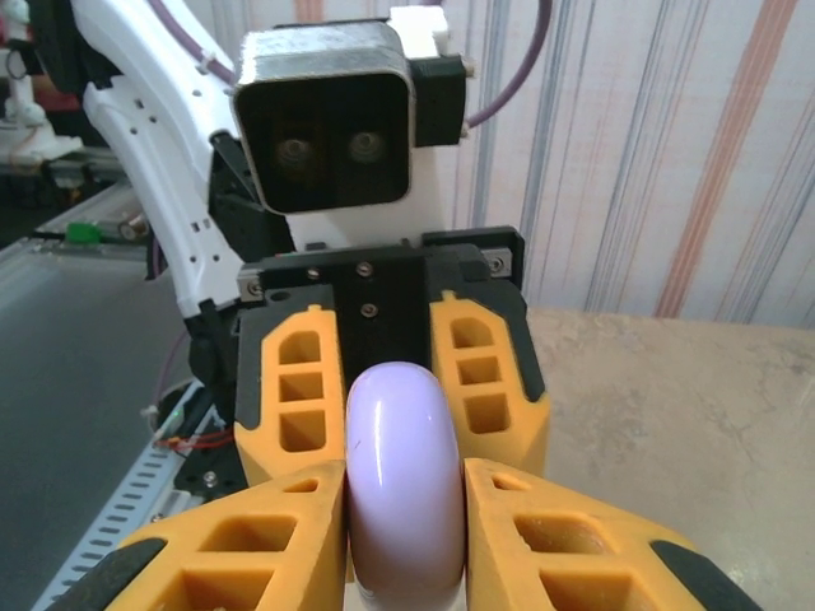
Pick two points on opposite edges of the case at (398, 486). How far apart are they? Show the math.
Actual span: about 1.9 cm
Edges: (348, 488), (462, 484)
Apparent span = sqrt((462 - 348)^2 + (488 - 484)^2) = 114 px
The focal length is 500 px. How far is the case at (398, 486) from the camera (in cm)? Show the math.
Depth = focal length * actual span / apparent span = 500 * 1.9 / 114 = 8.3 cm
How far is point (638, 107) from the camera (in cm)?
61.4
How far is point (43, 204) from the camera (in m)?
1.14
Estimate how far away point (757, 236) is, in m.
0.68
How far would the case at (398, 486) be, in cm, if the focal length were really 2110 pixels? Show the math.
Depth = focal length * actual span / apparent span = 2110 * 1.9 / 114 = 35.2 cm
